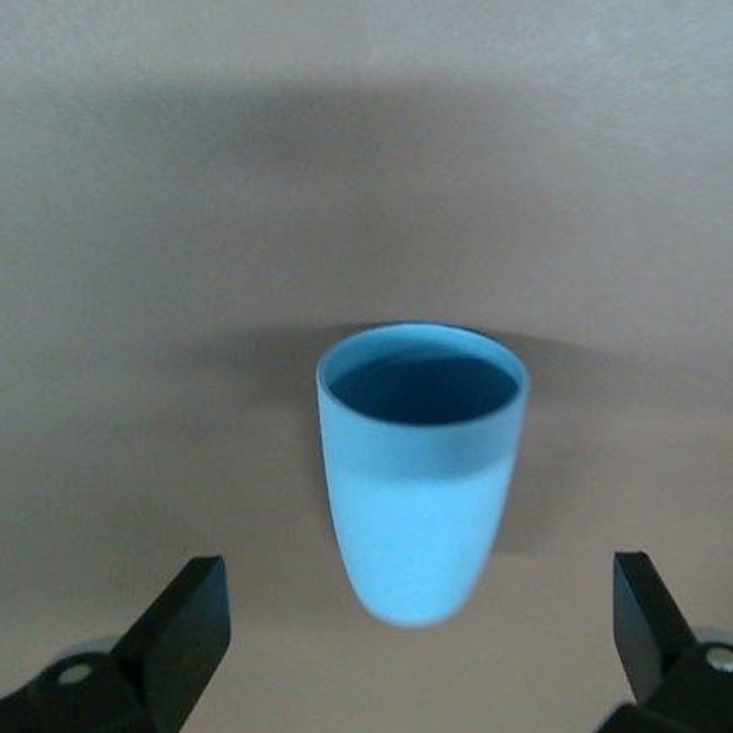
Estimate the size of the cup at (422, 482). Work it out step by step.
True size ≈ 12.4 cm
Edges: (422, 323), (422, 625)
Size in pixels = 625 − 323 = 302 px
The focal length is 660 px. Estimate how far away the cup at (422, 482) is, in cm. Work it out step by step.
Depth = focal length × true size / size in pixels = 660 × 12.4 / 302 = 27.1 cm
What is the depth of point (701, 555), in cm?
30.5
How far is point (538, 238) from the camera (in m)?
0.257
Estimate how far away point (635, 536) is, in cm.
30.3
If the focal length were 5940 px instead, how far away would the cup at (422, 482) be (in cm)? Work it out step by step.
Depth = focal length × true size / size in pixels = 5940 × 12.4 / 302 = 243.9 cm
